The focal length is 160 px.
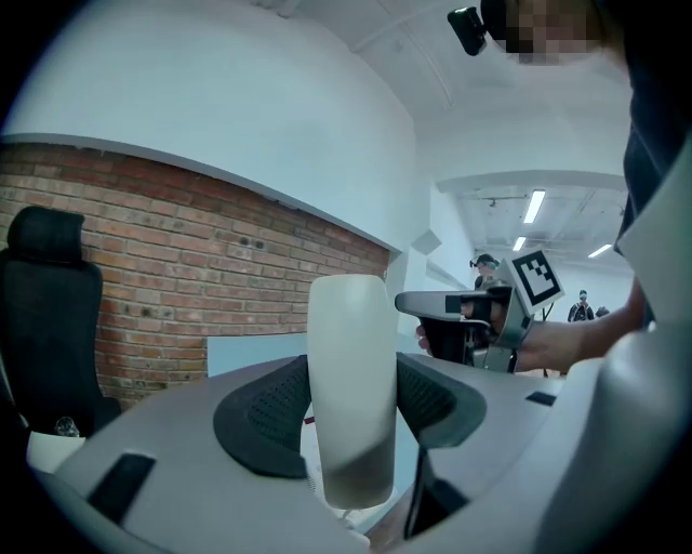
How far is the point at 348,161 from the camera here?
0.85 metres

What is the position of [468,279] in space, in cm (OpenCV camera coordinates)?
(357.9, 12.7, 418.5)

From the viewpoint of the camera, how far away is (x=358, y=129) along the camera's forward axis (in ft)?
2.84

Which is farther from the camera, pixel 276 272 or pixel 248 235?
pixel 276 272

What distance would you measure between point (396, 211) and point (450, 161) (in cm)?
77.7

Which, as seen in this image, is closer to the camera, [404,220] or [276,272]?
[276,272]

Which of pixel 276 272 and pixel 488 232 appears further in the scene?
pixel 488 232

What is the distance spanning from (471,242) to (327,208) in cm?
538.6

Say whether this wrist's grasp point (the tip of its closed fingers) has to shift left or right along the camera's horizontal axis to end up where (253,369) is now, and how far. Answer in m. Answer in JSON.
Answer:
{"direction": "left", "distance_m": 0.050}

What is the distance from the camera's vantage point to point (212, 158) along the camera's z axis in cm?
40.8

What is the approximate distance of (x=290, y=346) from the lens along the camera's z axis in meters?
0.70

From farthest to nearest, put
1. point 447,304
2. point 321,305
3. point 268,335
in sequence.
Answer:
point 268,335 → point 447,304 → point 321,305

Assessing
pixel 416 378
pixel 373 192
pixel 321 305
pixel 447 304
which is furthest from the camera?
pixel 373 192

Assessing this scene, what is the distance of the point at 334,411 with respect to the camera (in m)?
0.07

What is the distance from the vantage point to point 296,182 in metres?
0.66

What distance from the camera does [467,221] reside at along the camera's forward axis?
3490mm

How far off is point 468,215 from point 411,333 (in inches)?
137.74

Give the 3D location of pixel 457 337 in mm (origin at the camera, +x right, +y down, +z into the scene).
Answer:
(129, 72, 163)

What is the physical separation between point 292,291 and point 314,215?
44.1 centimetres

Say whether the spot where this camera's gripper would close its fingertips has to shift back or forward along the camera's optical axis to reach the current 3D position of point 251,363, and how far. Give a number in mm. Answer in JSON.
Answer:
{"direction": "forward", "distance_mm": 387}

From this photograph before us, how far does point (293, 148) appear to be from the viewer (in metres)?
0.62

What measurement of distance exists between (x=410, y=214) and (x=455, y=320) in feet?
4.57

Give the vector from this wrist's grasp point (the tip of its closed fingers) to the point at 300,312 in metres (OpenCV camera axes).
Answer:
(-0.274, 0.153, 0.776)

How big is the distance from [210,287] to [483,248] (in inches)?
256.44

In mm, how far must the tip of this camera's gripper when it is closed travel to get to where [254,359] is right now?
606

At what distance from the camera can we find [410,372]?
0.07m

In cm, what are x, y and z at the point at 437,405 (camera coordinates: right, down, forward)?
(3.5, 5.1, 4.9)
